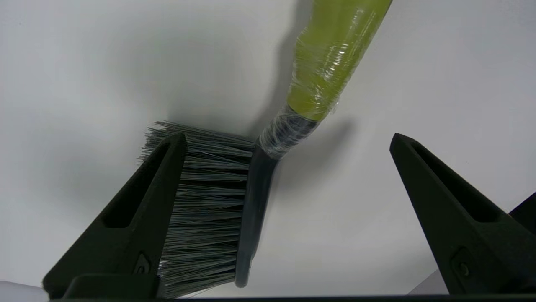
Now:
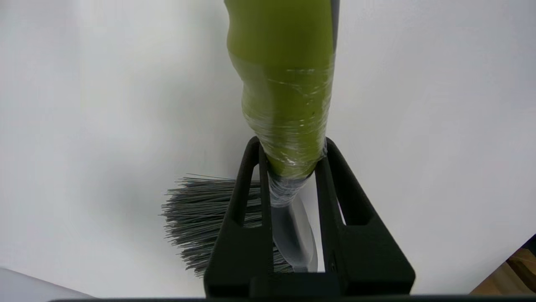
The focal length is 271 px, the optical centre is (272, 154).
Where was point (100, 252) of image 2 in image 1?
[44, 245]
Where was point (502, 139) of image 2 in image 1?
[508, 100]
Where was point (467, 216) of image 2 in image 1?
hidden
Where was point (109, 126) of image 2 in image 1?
[10, 98]
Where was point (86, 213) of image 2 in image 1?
[14, 205]
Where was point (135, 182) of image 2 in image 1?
[66, 167]
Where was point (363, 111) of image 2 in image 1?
hidden
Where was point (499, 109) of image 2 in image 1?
[511, 62]
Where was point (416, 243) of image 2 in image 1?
[398, 219]
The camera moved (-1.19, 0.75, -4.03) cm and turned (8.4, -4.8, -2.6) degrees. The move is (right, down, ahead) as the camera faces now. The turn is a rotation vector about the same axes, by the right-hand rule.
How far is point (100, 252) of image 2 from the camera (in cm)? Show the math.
Same point in image 1: (44, 245)
Lens distortion: small
Corrected for the turn = (44, 245) rotated by (-8.4, 4.8, 2.6) degrees = (64, 274)
Shift in x = 64 - 100 = -36 px
Pixels from centre = 64 - 272 = -208 px
Depth = (focal length * move right - pixels from centre * move ahead) / shift = (271 * (-1.19) - (-208) * (-4.03)) / (-36) = (-322.49 - 838.24) / (-36) = -1160.73 / (-36) = 32.2 cm
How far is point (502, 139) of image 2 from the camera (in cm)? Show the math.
Same point in image 1: (508, 100)
Lens distortion: small
Corrected for the turn = (508, 100) rotated by (-8.4, 4.8, 2.6) degrees = (548, 150)
Shift in x = 548 - 502 = 46 px
Pixels from centre = 548 - 272 = 276 px
Depth = (focal length * move right - pixels from centre * move ahead) / shift = (271 * (-1.19) - 276 * (-4.03)) / 46 = (-322.49 - (-1112.28)) / 46 = 789.79 / 46 = 17.2 cm
